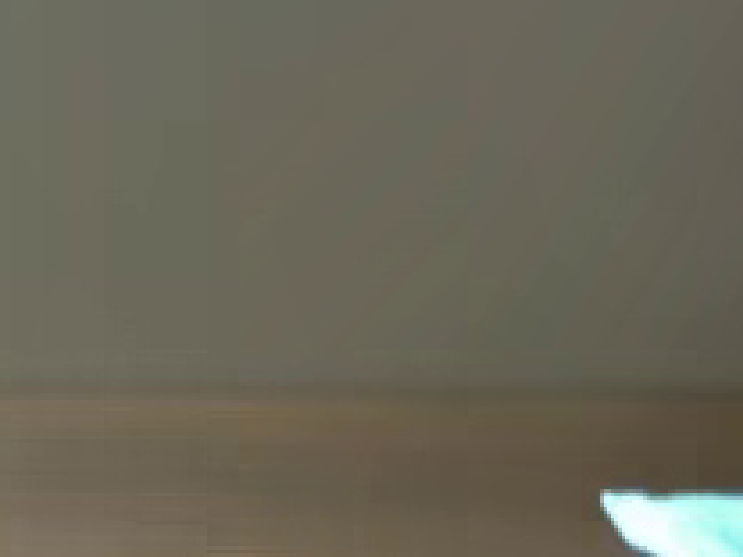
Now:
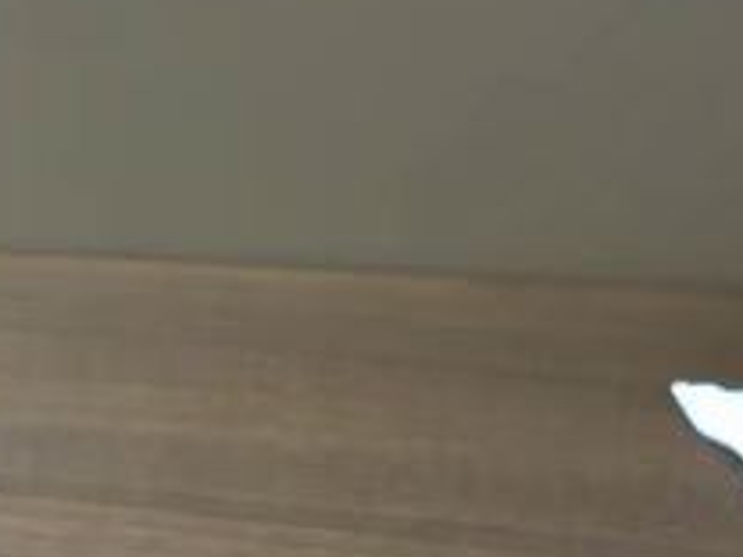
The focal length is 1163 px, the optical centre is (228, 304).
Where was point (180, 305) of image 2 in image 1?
[130, 439]
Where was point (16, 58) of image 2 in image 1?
out of view
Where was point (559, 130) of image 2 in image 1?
[481, 253]
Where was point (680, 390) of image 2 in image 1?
[608, 500]
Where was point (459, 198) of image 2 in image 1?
[392, 320]
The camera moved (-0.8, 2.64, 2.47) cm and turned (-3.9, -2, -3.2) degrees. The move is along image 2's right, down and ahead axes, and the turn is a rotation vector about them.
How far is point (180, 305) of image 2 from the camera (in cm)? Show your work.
Same point in image 1: (130, 439)
Lens distortion: small
Corrected for the turn = (130, 439) rotated by (3.9, 2, 3.2) degrees = (166, 355)
Disparity in y = 355 - 305 = 50 px
Pixels from centre = 355 - 304 = 51 px
Depth = (focal length · move down - pixels from centre · move ahead) / disparity = (1163 · 2.64 - 51 · 2.47) / 50 = (3070.32 - 125.97) / 50 = 2944.35 / 50 = 58.9 cm
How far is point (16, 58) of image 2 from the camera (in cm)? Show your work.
Same point in image 1: out of view, so can't triangulate
Depth ≈ 61.1 cm
